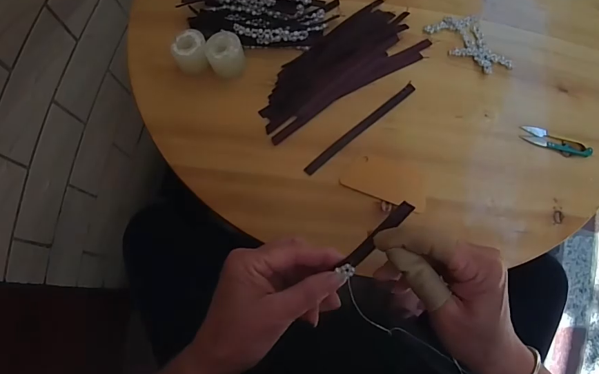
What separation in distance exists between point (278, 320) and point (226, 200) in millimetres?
207

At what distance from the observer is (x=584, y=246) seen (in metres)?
0.912

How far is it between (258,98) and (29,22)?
329 millimetres

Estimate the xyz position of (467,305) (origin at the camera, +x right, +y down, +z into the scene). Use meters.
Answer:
(0.104, 0.075, 0.242)

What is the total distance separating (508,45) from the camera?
1.610 ft

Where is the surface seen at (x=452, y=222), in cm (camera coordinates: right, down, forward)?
(16.3, 3.8, 43.3)

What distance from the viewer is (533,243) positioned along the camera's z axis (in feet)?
1.398

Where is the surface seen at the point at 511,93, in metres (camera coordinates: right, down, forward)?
(0.262, -0.121, 0.474)

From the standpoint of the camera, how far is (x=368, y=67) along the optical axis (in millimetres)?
479

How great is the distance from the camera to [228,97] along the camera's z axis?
1.568ft

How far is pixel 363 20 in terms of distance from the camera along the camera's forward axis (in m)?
0.497

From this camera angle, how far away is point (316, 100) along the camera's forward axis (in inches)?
18.44

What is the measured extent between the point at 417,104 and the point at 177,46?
0.285 m

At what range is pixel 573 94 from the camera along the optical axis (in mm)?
473

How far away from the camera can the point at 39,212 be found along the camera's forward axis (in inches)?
21.49
